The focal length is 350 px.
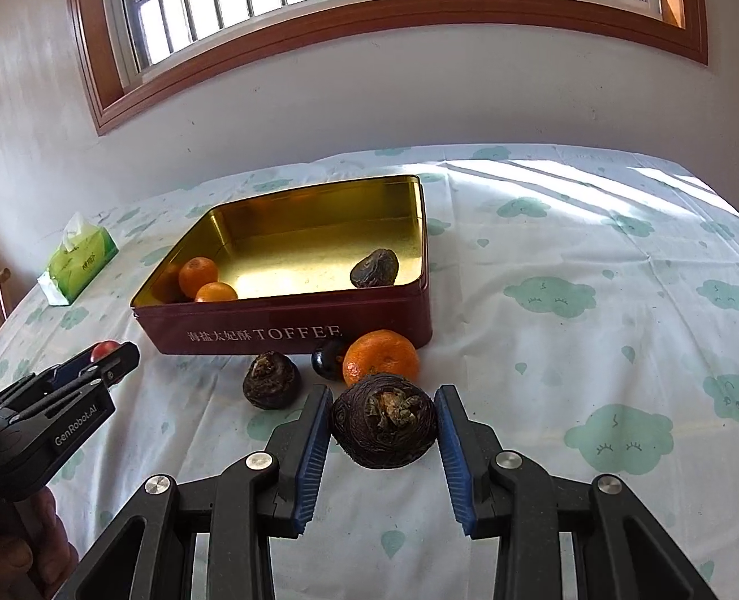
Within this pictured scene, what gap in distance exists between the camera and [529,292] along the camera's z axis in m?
0.240

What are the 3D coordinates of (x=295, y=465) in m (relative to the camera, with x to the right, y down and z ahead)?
(-0.018, 0.040, 0.077)

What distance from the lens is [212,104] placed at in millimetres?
641

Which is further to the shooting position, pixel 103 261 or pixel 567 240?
pixel 103 261

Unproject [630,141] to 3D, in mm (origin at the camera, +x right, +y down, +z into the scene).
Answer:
(532, -332, 512)

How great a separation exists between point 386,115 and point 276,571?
2.280 feet

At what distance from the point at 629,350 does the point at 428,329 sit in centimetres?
13.9

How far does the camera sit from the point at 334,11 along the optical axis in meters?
0.478

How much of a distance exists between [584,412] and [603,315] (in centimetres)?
8.6

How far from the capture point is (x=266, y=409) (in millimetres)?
199

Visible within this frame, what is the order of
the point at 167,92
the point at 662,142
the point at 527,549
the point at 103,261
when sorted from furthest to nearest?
the point at 167,92
the point at 662,142
the point at 103,261
the point at 527,549

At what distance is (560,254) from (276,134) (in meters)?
0.632

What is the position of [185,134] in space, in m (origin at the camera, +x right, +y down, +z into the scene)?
(-0.454, -0.405, 0.698)

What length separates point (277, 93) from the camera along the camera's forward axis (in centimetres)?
61.3

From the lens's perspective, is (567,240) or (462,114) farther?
(462,114)

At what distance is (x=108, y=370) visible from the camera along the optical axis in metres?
0.166

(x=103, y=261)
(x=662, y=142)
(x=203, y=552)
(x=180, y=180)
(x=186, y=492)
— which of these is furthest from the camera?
(x=180, y=180)

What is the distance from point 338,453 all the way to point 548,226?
27.7 cm

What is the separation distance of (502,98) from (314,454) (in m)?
0.673

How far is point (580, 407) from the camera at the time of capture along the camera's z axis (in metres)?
0.162

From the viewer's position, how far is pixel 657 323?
0.189 m

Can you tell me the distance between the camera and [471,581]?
109mm

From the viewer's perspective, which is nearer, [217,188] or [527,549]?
[527,549]
